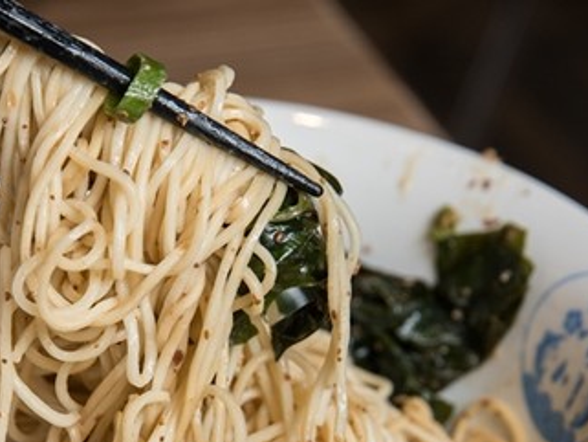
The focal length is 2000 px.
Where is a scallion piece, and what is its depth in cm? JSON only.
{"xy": [138, 88], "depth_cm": 35.4}
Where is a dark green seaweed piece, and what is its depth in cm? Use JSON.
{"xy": [440, 310], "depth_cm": 45.8}
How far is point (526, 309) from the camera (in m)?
0.442
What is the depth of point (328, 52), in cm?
59.7
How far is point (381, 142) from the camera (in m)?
0.456
